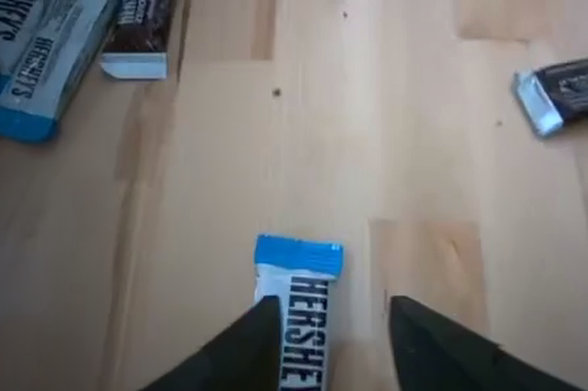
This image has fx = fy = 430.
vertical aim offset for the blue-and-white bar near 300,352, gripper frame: down: 3.2cm
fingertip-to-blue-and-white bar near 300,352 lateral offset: left: 0.9cm
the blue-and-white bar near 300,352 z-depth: 14.7cm
